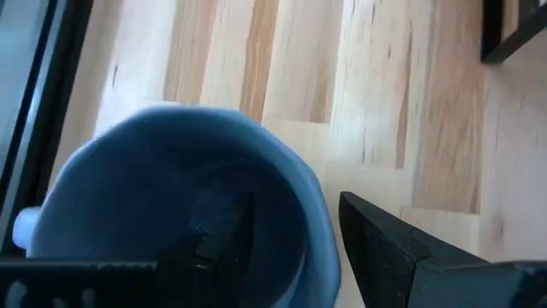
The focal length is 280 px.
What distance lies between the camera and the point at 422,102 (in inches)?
6.60

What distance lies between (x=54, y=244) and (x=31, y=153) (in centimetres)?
13.7

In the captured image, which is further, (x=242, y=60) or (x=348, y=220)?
(x=242, y=60)

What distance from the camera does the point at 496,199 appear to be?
15.5cm

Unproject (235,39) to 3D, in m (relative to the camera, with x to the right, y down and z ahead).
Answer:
(-0.027, -0.079, 0.187)

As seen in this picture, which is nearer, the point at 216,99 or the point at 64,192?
the point at 64,192

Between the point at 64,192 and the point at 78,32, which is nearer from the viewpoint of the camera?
the point at 64,192

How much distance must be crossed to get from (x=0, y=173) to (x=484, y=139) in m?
0.297

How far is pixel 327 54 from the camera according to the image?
179 mm

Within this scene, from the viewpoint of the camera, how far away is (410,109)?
168 mm

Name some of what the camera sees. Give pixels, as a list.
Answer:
- blue-grey mug (179, 205)

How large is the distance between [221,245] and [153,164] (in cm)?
5.8

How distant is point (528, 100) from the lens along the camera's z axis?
16.1cm

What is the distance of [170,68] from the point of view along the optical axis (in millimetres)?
190

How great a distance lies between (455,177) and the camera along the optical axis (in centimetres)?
15.9

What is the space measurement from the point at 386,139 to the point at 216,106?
0.359 ft

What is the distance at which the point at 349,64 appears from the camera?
176 millimetres

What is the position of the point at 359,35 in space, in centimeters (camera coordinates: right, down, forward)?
(5.4, -7.8, 17.8)
